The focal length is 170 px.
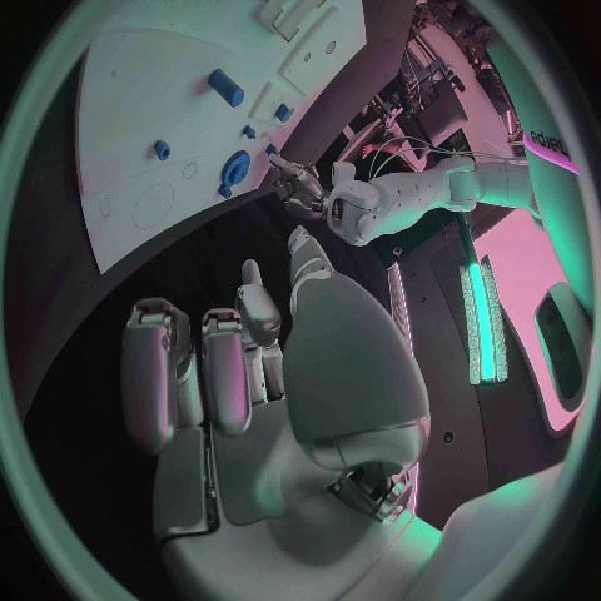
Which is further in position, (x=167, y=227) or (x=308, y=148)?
(x=308, y=148)

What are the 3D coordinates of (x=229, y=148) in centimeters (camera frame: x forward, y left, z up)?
(20.9, 10.3, 18.8)

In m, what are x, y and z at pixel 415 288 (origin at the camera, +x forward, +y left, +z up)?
(1.871, -1.542, 0.120)

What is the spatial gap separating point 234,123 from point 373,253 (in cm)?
258.9

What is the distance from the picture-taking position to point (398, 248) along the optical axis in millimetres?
2443

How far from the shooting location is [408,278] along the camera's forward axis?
6.831 ft

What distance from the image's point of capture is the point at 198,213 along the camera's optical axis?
27.9cm

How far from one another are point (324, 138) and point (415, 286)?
204.7cm

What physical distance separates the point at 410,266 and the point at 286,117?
2.68 meters

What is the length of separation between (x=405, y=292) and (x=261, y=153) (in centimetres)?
228.5

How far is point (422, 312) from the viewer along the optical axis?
156.1 centimetres

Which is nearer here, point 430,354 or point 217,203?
point 217,203

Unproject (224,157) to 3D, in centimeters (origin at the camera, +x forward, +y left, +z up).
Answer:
(21.6, 11.3, 18.1)

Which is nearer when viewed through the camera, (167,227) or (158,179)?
(158,179)

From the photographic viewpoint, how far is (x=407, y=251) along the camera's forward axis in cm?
241.5

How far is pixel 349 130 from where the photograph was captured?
4.124 feet

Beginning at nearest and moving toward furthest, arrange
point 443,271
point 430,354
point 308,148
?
point 308,148, point 430,354, point 443,271

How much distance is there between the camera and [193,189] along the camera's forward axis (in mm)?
210

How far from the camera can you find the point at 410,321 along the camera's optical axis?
1640 mm

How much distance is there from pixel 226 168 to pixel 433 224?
3.16 m

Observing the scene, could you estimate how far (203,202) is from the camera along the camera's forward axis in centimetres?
25.8

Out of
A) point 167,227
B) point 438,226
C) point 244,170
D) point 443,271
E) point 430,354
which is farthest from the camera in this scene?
point 438,226

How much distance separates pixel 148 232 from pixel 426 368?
5.818 feet
